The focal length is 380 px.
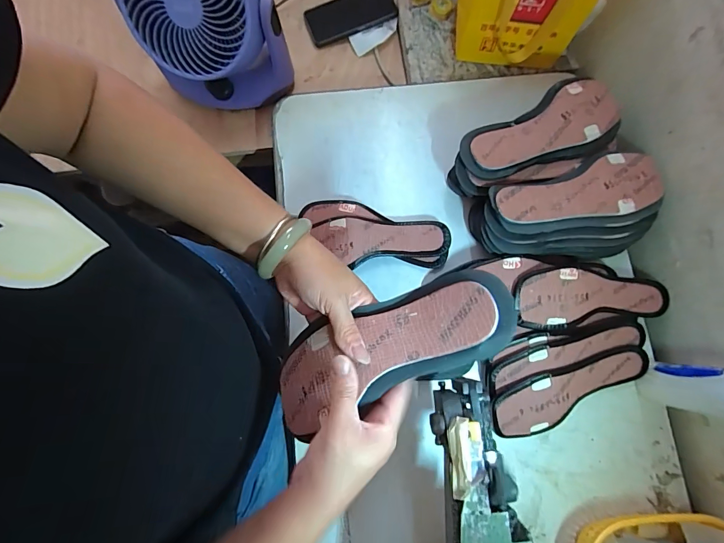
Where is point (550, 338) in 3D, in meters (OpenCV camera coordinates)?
(0.249, 0.088, 0.489)

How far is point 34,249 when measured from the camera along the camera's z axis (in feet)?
0.525

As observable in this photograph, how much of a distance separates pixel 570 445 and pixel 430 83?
0.588m

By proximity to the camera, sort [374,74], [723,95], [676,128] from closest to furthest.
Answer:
1. [723,95]
2. [676,128]
3. [374,74]

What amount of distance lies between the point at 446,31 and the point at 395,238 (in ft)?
1.326

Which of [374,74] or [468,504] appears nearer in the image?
[468,504]

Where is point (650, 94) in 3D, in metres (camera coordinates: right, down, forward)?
(0.398, -0.244, 0.505)

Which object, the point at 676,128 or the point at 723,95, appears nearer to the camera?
the point at 723,95

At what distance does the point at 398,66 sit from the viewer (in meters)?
0.681

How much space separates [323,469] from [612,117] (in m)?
0.567

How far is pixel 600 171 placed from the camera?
0.483 metres

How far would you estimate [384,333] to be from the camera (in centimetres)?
33.4

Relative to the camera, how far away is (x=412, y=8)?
66.5 centimetres

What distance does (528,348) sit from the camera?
1.600 feet

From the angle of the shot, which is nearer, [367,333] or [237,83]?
[367,333]

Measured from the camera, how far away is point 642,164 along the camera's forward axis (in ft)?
1.611

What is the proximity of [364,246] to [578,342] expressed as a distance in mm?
314

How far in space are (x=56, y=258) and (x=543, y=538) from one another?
59.4 centimetres

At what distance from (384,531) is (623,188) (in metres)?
0.543

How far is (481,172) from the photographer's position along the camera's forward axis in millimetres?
498

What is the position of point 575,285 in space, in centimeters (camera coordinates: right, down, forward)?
(27.9, 1.8, 48.2)

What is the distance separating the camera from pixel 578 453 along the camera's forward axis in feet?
1.652

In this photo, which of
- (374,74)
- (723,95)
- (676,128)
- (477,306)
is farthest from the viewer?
(374,74)
